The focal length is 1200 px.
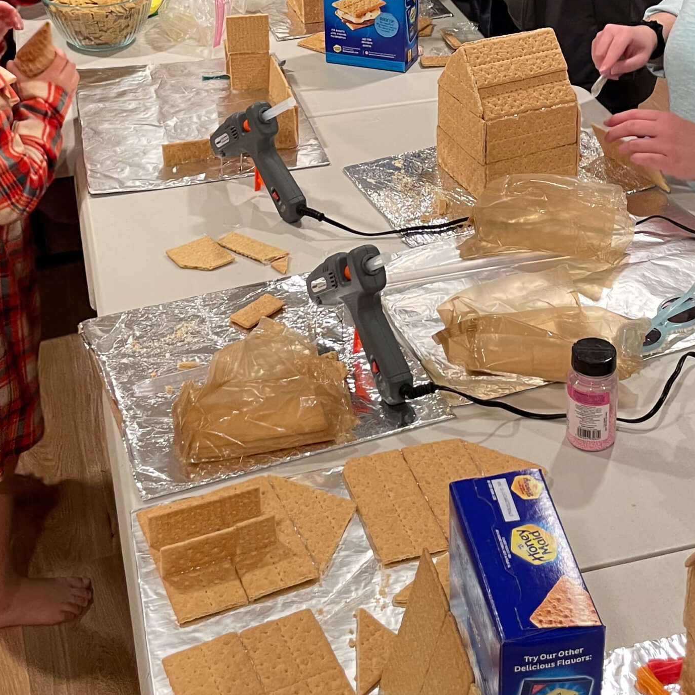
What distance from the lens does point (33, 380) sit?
2005 millimetres

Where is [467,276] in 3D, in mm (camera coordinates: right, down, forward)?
(166, -98, 1654)

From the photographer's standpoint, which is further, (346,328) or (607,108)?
(607,108)

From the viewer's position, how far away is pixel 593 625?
848mm

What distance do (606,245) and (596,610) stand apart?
0.77 m

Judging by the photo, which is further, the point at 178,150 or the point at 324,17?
the point at 324,17

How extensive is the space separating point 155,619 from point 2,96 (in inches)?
33.3

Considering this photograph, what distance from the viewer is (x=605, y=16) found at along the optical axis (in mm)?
2519

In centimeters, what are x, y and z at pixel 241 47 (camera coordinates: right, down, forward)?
(-19, -55, 216)

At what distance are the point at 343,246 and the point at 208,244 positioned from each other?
7.8 inches

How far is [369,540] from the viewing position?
1.27 m

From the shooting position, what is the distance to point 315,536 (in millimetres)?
1272

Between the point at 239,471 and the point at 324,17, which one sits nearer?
the point at 239,471

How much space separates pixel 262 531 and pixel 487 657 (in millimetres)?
409

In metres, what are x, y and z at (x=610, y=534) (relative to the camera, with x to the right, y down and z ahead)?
(0.27, 0.19, 1.27)

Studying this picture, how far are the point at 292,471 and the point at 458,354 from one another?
0.27 metres

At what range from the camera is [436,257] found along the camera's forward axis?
1698 mm

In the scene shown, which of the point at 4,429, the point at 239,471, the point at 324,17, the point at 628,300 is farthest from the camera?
the point at 324,17

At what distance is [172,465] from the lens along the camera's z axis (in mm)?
1367

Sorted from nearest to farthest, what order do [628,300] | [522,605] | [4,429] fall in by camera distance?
[522,605] < [628,300] < [4,429]

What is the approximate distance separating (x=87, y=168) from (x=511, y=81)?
2.33ft

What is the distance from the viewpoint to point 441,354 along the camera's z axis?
1512 mm

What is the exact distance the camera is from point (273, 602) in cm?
122
